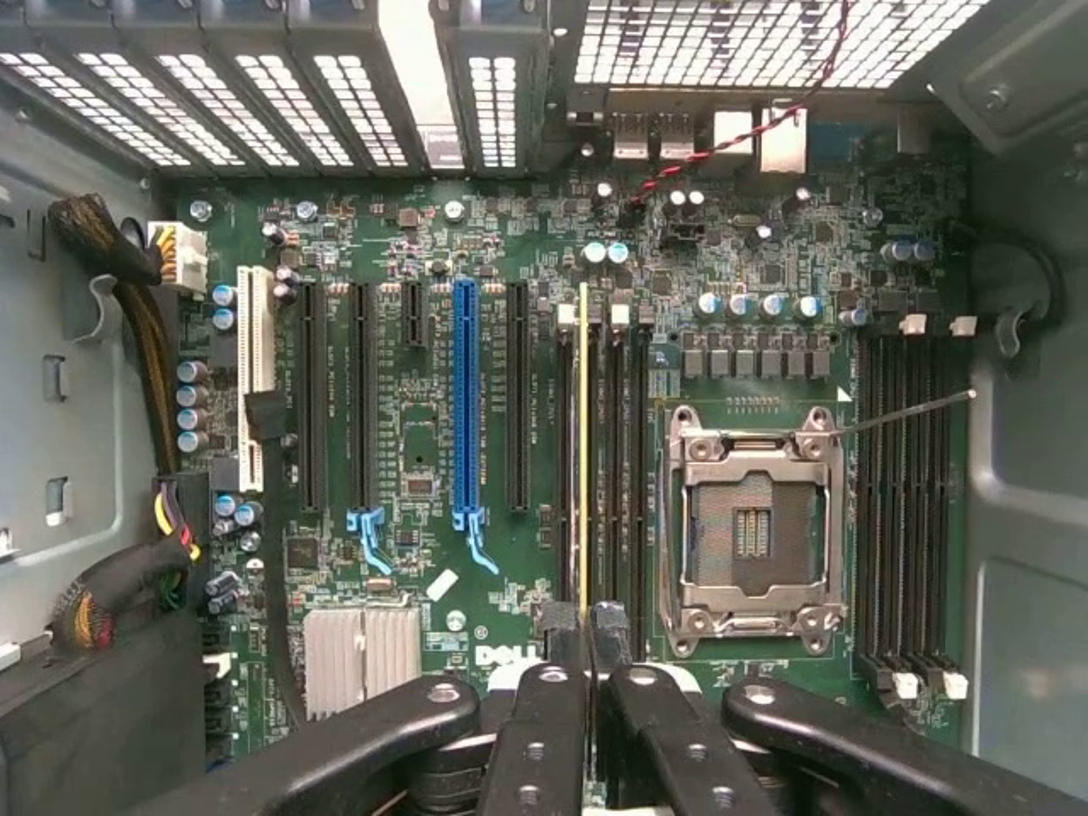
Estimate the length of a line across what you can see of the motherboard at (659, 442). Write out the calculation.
True span ≈ 32.0 cm
Endpoints: (184, 452), (964, 436)
Span in the image = √((964 - 184)² + (452 - 436)²) = 780 px
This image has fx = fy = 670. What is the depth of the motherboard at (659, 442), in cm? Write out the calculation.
Distance from the camera = focal length × true span / span in the image = 670 × 32.0 / 780 = 27.5 cm
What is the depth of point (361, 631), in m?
0.265
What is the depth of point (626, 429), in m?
0.271
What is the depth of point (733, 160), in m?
0.251
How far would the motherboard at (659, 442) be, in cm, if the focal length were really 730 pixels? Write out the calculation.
Distance from the camera = focal length × true span / span in the image = 730 × 32.0 / 780 = 29.9 cm
